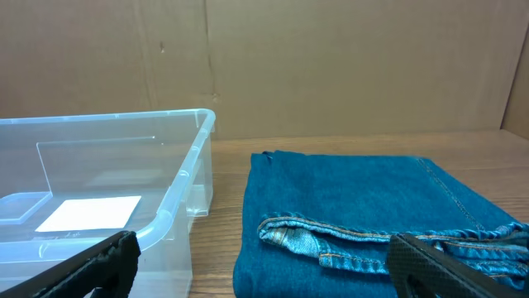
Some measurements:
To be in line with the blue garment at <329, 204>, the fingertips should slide 8cm to the right.
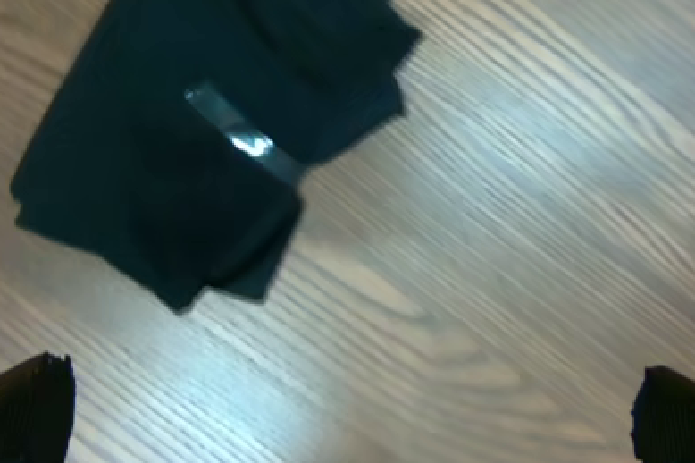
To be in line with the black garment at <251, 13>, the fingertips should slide 5cm to the left.
